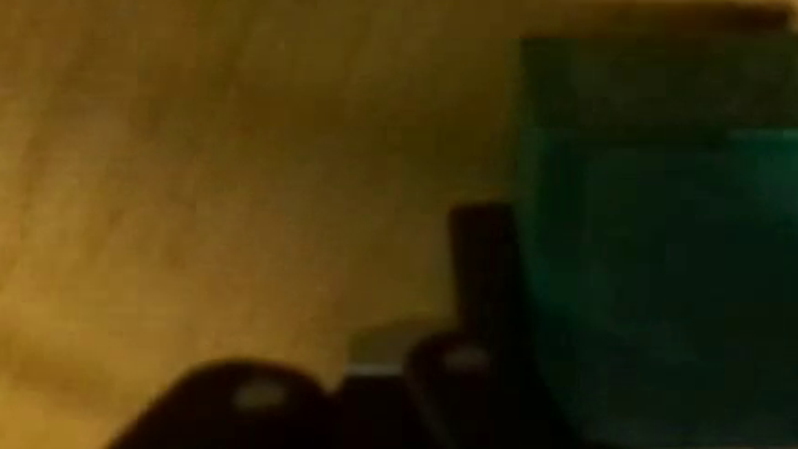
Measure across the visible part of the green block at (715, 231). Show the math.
Real span ≈ 4.5 cm
Endpoints: (715, 35), (715, 446)
Span in the image = 446 - 35 = 411 px
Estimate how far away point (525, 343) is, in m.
0.134
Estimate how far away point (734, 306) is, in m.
0.139
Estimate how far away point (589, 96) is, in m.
0.138
